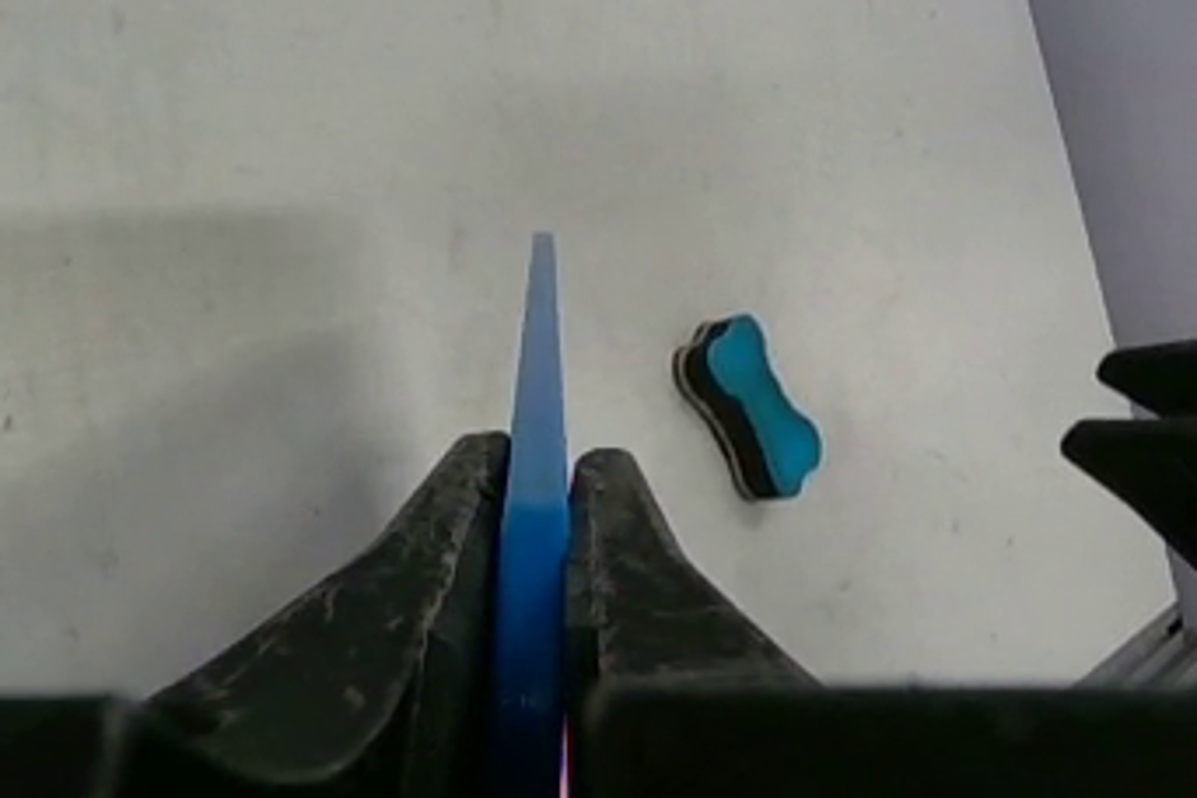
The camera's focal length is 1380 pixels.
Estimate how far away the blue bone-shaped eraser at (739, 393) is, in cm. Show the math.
Actual size ~ 7.8 cm
Endpoints: (703, 326), (794, 495)
Size in pixels = sqrt((794 - 703)**2 + (495 - 326)**2) = 192 px
Distance = focal length * actual size / size in pixels = 1380 * 7.8 / 192 = 56.1 cm
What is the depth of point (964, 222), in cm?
72.4
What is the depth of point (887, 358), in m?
0.65
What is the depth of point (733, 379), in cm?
52.4
